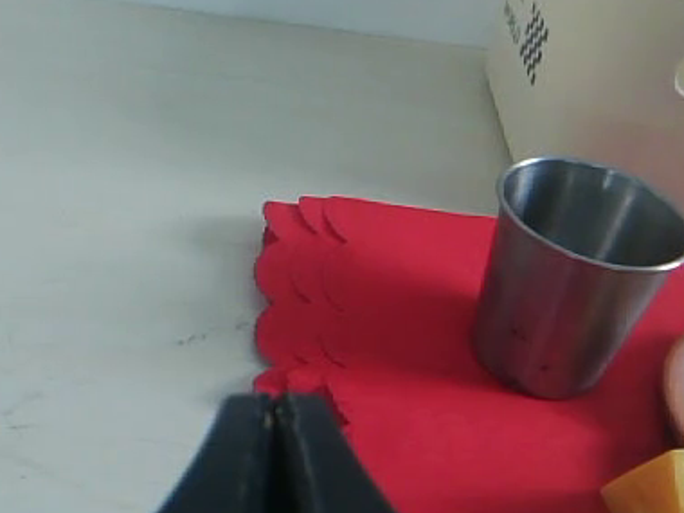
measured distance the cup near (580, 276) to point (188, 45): 36.5cm
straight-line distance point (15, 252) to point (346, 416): 17.2cm
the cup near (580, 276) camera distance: 32.7cm
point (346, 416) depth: 33.9cm
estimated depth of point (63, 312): 36.9cm
